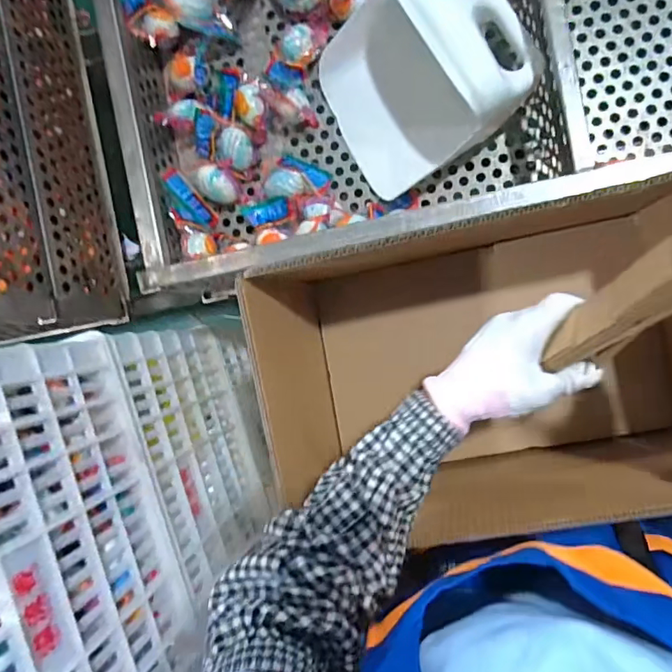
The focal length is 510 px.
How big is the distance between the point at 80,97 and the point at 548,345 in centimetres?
73.6

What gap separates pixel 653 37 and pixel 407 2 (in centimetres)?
30.9

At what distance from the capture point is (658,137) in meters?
0.584

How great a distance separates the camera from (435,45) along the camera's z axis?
522 mm

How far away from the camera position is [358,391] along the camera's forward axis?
655mm

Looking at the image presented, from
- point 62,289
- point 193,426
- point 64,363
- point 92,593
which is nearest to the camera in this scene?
point 92,593

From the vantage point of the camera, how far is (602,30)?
595 mm

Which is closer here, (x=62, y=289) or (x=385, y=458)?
(x=385, y=458)

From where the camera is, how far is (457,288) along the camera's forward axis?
2.045ft

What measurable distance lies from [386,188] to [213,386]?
410 mm

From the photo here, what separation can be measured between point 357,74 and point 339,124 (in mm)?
66

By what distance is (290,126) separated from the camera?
699mm

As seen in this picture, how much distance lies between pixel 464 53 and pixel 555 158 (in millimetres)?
179

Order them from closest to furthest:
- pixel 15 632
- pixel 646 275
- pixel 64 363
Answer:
pixel 646 275
pixel 15 632
pixel 64 363

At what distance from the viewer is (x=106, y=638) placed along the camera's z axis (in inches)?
19.71

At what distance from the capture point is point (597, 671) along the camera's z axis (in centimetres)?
21.8

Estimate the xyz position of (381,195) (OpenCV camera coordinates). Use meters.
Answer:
(0.063, -0.188, 0.673)

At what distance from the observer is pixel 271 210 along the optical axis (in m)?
0.684

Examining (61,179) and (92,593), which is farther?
(61,179)

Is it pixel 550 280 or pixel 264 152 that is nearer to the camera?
pixel 550 280

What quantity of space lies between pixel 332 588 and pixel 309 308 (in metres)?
0.369

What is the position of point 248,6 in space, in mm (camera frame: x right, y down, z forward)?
(-115, -448, 704)

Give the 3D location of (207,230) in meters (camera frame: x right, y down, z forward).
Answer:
(-0.173, -0.145, 0.715)
